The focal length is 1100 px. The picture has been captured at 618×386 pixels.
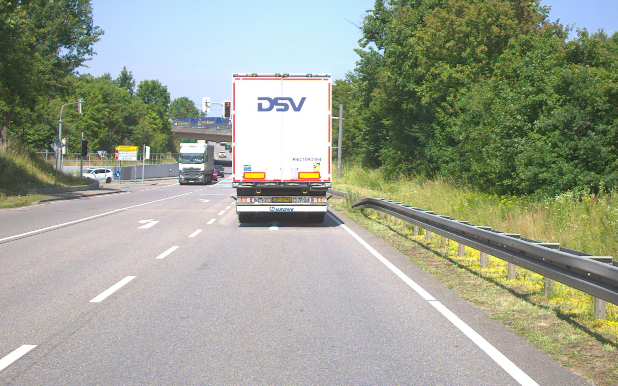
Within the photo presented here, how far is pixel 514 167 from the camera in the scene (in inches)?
1249

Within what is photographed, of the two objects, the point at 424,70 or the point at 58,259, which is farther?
the point at 424,70

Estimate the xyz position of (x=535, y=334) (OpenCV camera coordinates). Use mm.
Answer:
(2076, 1312, 10029)

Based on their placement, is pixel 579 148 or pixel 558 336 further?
pixel 579 148

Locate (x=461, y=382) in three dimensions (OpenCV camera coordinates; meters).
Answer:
(1.10, 1.36, 7.83)

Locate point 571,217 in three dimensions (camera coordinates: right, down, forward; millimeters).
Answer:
(5366, 570, 22373)

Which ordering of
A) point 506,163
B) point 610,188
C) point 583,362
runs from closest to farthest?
1. point 583,362
2. point 610,188
3. point 506,163

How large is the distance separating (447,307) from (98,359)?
469 cm

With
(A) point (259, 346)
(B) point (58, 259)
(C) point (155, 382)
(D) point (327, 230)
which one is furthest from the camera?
(D) point (327, 230)

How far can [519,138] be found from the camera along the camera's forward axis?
106 feet

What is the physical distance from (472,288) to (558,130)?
1596 cm

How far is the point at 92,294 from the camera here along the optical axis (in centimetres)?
1311

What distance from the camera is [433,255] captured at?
19360 mm

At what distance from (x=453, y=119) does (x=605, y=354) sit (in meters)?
37.9

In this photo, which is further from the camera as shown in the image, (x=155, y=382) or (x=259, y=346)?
(x=259, y=346)

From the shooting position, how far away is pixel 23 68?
5542cm

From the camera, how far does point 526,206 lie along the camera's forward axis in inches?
1098

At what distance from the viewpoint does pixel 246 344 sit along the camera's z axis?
31.4 ft

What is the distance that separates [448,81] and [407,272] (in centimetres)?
3493

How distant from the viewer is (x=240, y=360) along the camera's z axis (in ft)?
28.7

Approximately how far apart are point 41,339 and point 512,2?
39.1 meters

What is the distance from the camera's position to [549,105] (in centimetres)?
3056

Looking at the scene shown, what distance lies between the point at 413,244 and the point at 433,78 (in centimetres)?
3195
